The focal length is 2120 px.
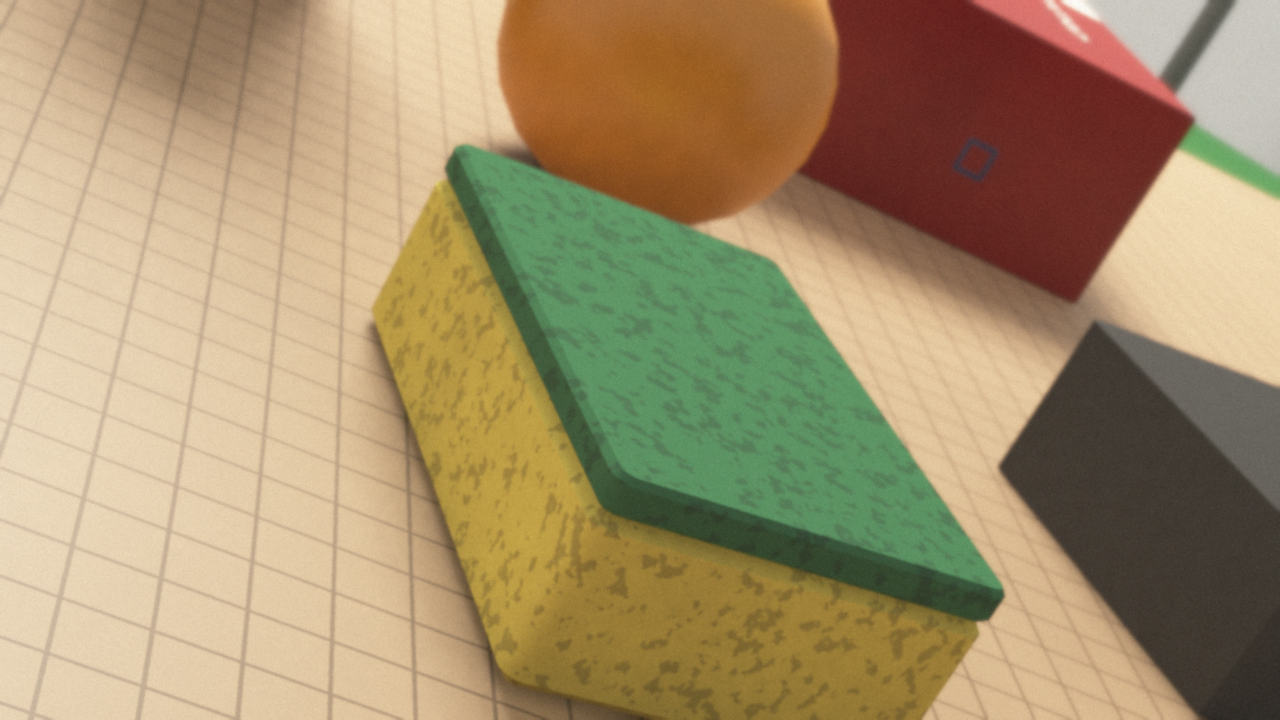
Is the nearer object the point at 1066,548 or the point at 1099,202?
the point at 1066,548

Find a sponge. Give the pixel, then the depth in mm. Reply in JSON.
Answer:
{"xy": [665, 465], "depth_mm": 277}

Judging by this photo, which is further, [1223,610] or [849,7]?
[849,7]

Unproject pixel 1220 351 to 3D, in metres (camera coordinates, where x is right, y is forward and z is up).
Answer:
(0.179, 0.653, 0.003)

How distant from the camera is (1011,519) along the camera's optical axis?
17.02 inches

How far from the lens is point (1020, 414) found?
0.497 meters

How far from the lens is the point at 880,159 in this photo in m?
0.585

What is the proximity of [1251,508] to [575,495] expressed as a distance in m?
0.168

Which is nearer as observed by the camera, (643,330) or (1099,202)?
(643,330)

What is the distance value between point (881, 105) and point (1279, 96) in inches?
100.14

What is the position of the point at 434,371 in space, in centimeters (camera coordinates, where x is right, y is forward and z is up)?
(-3.2, 32.8, -0.2)

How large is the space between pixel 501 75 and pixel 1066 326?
201 mm

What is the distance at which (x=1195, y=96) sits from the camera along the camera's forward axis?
301.2cm

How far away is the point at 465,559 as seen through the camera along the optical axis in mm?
299

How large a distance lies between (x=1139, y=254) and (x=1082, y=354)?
289 mm

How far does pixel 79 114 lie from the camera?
1.229 ft

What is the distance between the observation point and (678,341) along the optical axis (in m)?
0.319

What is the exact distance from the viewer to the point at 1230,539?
39.4cm
